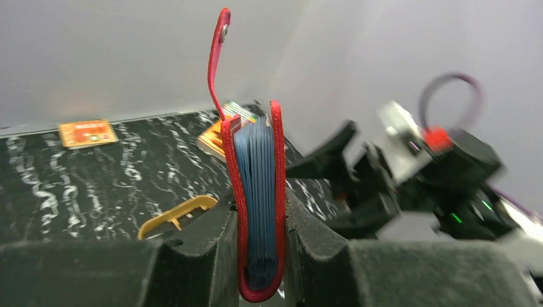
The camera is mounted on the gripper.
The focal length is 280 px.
Given the spot at 325,217 and the spot at 538,149, return the one farther from the camera. Answer: spot at 325,217
Are the camera and the spot at 169,103 more than 1000mm apart? Answer: no
Guess how far the spot at 280,86 is from the lens. Answer in millimeters. Just the number. Answer: 1036
Estimate the distance from the camera to the spot at 66,148. Answer in millimeters. Just the number. Answer: 626
Of the spot at 533,177 and the spot at 377,116, which has the smaller depth? Answer: spot at 533,177
How far is the spot at 377,116 from the spot at 66,148? Answer in millimeters. Just the number. Answer: 801
Straight-line distance, the spot at 280,86 to the spot at 169,103? Answer in millimeters. Just the number. Answer: 415
